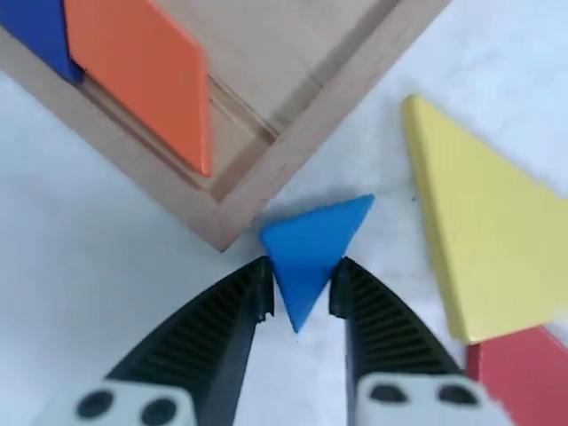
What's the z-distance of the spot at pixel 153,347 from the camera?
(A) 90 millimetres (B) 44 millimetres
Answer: (A) 90 millimetres
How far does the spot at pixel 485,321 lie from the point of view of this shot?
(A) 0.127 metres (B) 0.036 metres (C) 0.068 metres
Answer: (A) 0.127 metres
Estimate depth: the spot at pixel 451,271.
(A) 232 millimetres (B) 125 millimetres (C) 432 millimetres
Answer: (B) 125 millimetres
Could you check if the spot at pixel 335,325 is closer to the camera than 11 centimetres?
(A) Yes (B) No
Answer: (B) No
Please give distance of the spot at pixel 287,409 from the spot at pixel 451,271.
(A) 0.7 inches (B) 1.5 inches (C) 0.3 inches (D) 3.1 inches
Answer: (D) 3.1 inches
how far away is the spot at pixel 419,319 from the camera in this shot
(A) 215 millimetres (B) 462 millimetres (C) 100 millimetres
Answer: (C) 100 millimetres
